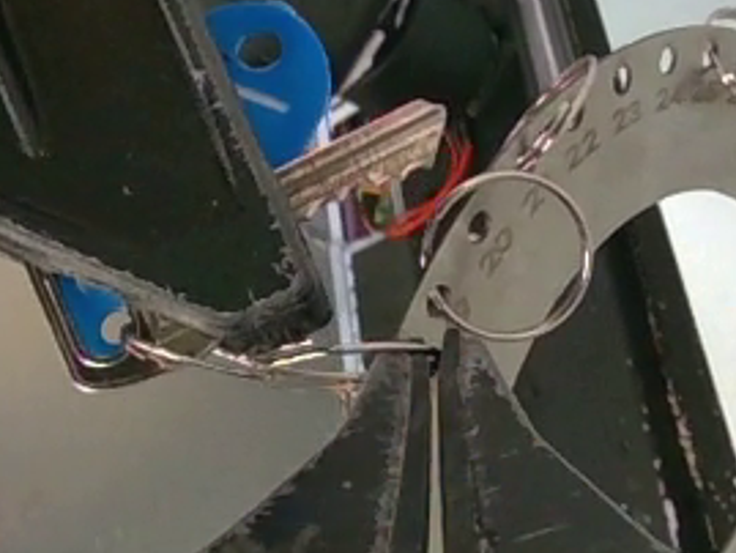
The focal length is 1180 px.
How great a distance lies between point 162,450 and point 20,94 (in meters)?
0.442

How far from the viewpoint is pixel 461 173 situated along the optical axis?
0.476m

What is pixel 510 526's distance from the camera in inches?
3.36

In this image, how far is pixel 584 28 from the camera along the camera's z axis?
0.472 meters

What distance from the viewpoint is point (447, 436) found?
10.9 centimetres

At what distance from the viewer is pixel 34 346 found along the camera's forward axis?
0.672m

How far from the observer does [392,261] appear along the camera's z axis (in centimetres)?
49.9

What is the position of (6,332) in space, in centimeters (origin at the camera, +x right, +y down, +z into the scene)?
(-20.8, 3.2, 69.9)

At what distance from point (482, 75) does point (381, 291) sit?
0.329ft

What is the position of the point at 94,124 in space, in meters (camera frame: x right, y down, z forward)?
(-0.032, -0.018, 0.141)

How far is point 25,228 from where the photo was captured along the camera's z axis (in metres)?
0.140

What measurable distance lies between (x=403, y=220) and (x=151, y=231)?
1.167 feet

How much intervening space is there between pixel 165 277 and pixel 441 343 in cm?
3.3

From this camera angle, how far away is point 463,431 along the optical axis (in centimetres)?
10.6

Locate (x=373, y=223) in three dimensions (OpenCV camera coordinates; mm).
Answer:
(3, -23, 504)

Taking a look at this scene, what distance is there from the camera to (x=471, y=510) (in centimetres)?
9.0
